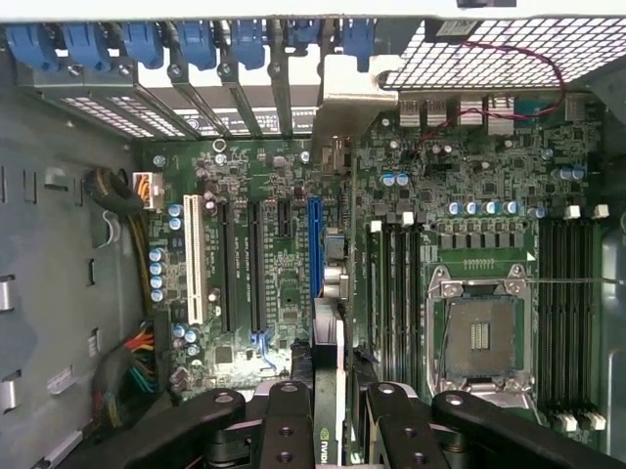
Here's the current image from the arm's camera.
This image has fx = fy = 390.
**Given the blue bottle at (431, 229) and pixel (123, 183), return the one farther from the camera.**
not in this picture

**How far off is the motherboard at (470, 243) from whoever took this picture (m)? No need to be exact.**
0.27 m

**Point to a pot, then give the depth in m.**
not in this picture

